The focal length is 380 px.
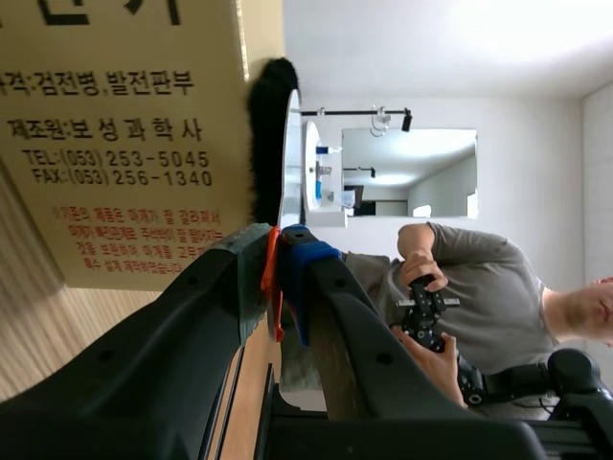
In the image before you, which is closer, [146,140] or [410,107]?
[146,140]

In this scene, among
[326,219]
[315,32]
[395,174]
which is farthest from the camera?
[395,174]

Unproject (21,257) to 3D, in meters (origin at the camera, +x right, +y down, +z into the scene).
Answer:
(-0.124, 0.012, 0.157)

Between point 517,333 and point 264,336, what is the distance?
24.16 inches

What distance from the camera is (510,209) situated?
2.469 m

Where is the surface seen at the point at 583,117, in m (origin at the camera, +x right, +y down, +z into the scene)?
(1.773, -0.722, 2.409)

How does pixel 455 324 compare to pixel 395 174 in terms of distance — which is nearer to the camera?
pixel 455 324

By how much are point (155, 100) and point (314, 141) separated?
90.95 inches

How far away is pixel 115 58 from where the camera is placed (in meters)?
0.117

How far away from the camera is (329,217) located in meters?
2.356

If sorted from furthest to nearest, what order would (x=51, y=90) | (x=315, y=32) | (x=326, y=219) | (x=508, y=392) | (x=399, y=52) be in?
(x=326, y=219) → (x=399, y=52) → (x=315, y=32) → (x=508, y=392) → (x=51, y=90)

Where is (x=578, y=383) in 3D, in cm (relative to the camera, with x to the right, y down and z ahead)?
(55.9, 32.8, 77.6)

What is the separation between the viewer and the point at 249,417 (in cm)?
59.3

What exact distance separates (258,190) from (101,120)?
2.35 inches

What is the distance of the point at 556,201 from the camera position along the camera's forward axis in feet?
7.980

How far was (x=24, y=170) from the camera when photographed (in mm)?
145

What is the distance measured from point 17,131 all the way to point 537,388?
995 millimetres

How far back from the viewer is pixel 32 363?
163mm

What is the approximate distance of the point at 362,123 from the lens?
2.571 meters

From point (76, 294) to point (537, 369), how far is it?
3.109ft

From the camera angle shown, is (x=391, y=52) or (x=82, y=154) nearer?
(x=82, y=154)

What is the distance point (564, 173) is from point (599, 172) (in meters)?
0.188

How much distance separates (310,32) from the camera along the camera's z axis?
5.972ft
